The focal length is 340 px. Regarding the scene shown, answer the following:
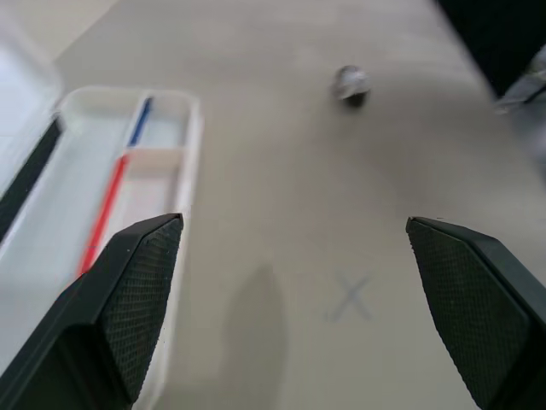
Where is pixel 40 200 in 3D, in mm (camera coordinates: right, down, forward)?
(-123, -3, 177)

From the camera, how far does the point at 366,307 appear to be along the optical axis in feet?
0.476

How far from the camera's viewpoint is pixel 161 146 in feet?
0.696

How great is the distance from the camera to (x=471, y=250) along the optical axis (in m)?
0.072

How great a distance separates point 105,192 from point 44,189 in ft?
0.109

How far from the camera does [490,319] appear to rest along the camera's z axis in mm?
65

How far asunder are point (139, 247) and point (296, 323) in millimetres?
90

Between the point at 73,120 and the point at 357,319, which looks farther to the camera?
the point at 73,120

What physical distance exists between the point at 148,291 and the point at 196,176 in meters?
0.127

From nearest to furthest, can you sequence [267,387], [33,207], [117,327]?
[117,327]
[267,387]
[33,207]

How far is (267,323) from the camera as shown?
14.1cm

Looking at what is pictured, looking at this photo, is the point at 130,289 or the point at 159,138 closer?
the point at 130,289

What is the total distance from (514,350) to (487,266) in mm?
16

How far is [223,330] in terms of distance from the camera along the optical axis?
135 mm

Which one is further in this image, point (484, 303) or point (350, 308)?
point (350, 308)

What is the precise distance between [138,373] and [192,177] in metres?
0.137

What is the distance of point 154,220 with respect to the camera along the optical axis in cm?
9.1

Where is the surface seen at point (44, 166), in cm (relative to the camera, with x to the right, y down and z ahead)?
(-13.2, -2.3, 19.3)

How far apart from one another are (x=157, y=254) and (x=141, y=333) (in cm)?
1.9

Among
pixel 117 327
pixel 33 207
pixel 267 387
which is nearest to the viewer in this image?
pixel 117 327

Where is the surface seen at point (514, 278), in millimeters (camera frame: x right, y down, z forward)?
(46, 14, 64)

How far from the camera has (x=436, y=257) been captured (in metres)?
0.087

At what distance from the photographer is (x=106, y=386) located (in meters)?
0.062
